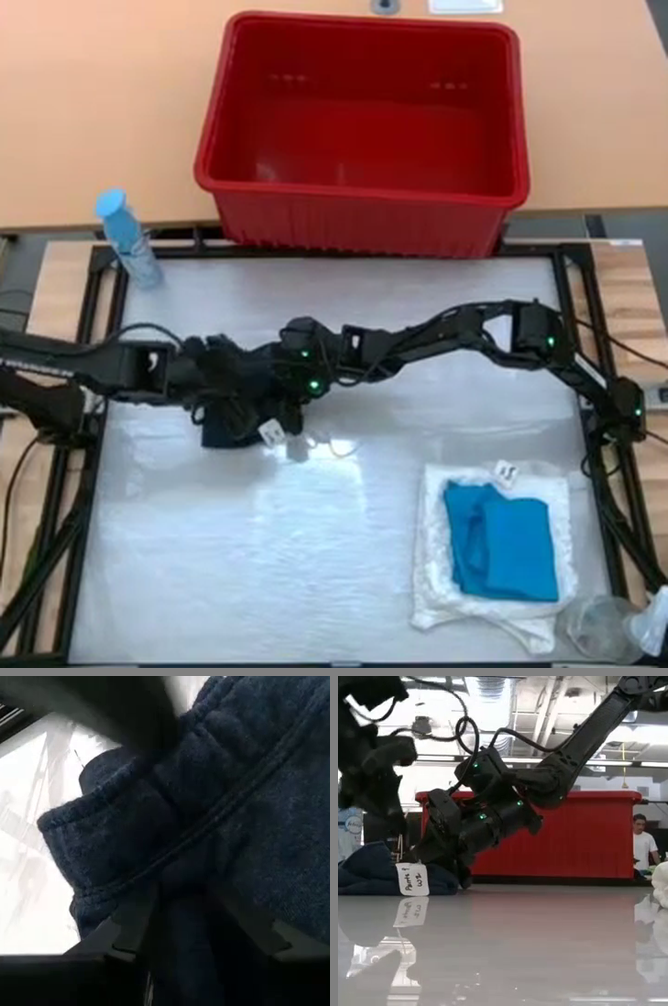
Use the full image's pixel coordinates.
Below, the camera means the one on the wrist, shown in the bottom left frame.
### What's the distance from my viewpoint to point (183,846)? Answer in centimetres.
10.6

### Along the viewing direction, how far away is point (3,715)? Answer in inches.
15.1

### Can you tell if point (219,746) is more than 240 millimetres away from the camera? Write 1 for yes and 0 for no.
0

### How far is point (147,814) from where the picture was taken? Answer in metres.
0.102

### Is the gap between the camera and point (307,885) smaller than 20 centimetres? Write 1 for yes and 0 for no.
1

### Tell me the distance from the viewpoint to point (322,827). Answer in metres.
0.102

